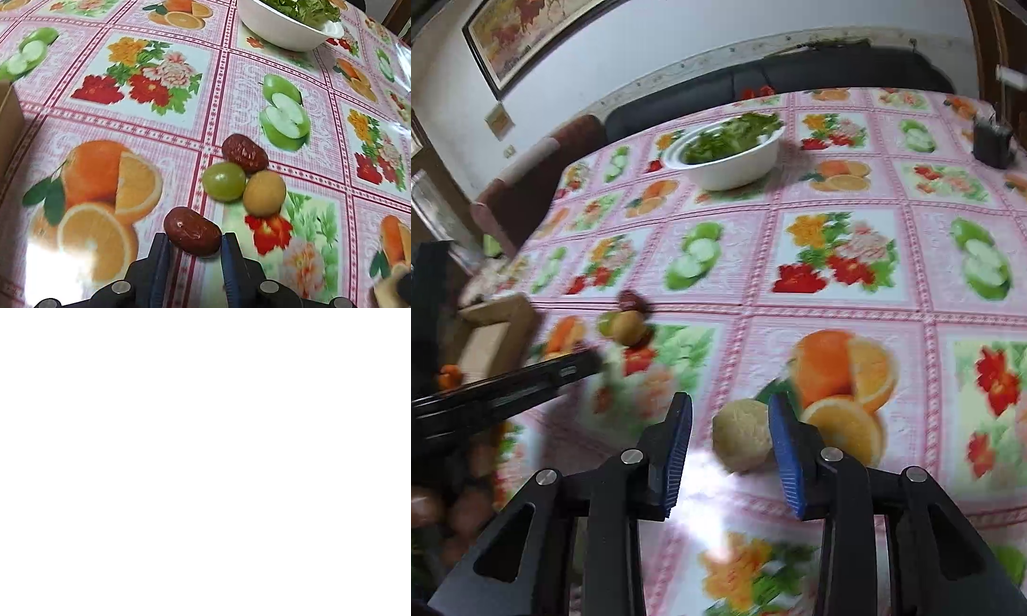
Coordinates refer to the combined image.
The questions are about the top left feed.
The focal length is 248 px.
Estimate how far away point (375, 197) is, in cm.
17.9
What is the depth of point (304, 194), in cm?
16.4
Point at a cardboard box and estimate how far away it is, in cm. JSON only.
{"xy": [2, 170], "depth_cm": 12.0}
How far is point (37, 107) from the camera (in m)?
0.154
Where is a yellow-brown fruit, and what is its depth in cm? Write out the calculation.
Pixel: (264, 192)
Opposite edges: (258, 217), (271, 171)
Span in pixels = sqrt((271 - 258)**2 + (217 - 171)**2) = 48 px
True span ~ 2.8 cm
Depth = focal length * true span / span in pixels = 248 * 2.8 / 48 = 14.5 cm
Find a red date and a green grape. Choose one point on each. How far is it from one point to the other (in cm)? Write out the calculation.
Red date: pixel (192, 237), depth ~ 11.9 cm
Green grape: pixel (223, 181), depth ~ 13.8 cm
Offset across the image ~ 3.2 cm
Depth offset = 13.8 - 11.9 = 1.9 cm
Distance = sqrt(offset across the image**2 + depth offset**2) = sqrt(3.2**2 + 1.9**2) = 3.7 cm
